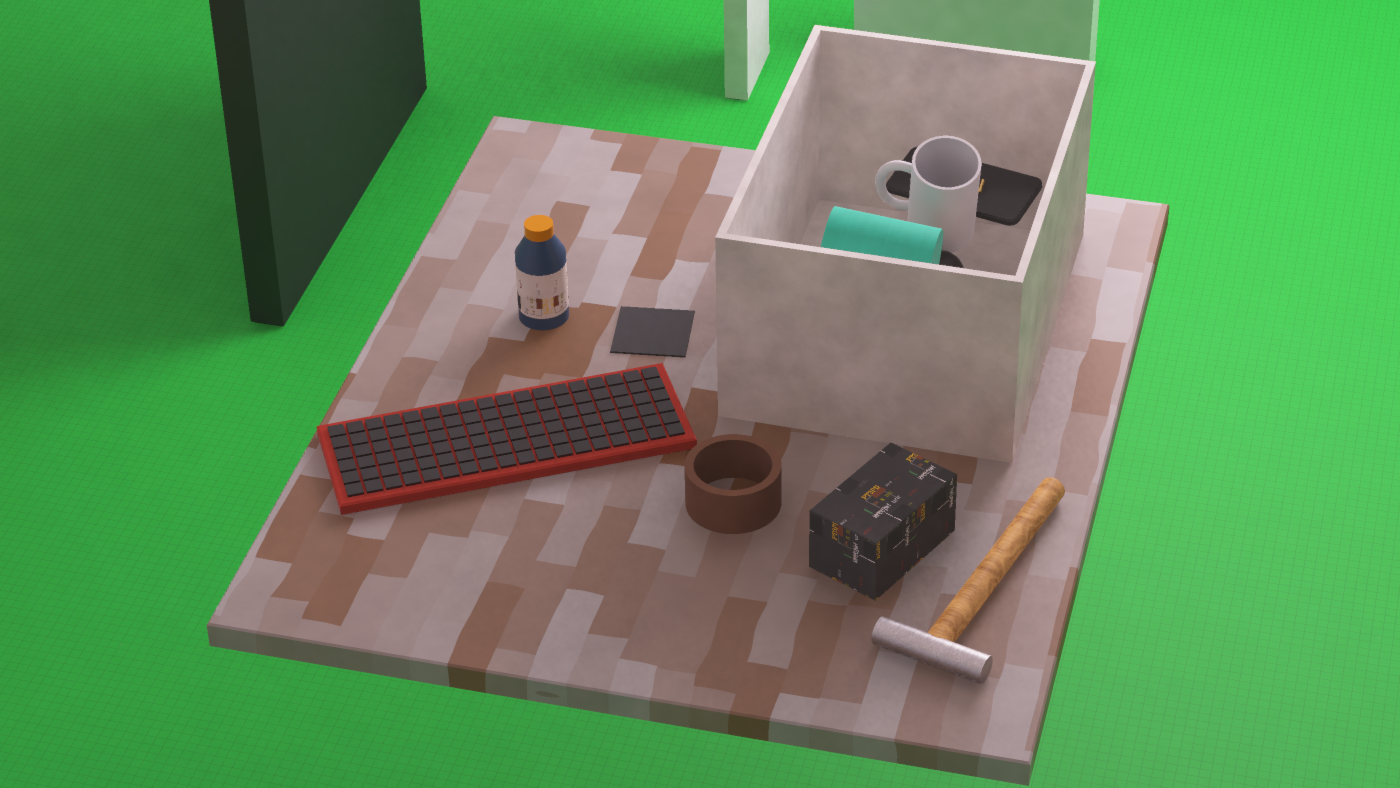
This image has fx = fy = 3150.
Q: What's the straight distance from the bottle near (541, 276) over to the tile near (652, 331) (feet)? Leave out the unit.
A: 0.4
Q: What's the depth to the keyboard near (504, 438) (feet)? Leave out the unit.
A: 10.2
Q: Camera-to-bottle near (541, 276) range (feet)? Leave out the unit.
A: 10.6
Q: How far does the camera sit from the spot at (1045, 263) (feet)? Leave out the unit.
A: 10.2
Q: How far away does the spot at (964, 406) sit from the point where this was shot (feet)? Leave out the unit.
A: 10.1
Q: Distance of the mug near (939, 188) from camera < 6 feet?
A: no
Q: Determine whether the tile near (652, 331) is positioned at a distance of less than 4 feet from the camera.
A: no
